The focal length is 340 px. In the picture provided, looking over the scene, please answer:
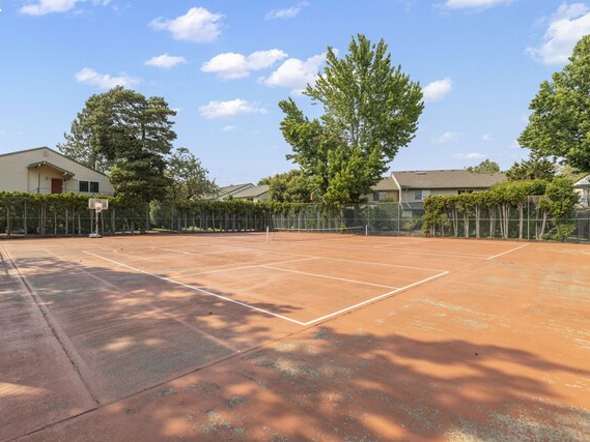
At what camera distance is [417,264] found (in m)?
11.5

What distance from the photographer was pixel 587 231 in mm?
20594

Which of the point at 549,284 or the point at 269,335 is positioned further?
the point at 549,284

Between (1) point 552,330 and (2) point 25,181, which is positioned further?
(2) point 25,181

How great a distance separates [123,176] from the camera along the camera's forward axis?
31.9 m

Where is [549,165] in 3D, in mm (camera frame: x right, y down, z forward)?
(25459, -5614, 34562)

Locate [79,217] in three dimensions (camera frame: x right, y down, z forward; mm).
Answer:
(-17149, -246, 26398)

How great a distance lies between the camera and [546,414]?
9.26 ft

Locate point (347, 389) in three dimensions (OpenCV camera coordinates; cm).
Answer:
(49, 156, 314)

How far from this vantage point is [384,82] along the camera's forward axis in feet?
102

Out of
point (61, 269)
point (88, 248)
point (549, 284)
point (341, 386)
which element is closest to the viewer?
point (341, 386)

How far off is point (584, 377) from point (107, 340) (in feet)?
17.7

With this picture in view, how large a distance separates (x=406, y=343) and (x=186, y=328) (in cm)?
300

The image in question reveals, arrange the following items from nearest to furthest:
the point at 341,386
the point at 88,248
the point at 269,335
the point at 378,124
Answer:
the point at 341,386, the point at 269,335, the point at 88,248, the point at 378,124

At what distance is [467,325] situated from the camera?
507 centimetres

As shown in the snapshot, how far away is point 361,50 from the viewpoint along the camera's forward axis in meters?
30.8

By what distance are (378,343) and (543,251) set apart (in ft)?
53.7

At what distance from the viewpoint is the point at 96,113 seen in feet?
111

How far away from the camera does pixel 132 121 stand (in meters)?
34.3

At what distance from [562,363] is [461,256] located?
1114cm

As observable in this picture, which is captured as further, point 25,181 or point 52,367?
point 25,181

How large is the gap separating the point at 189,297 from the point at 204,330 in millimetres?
2034

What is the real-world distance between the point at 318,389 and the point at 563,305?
5593 mm
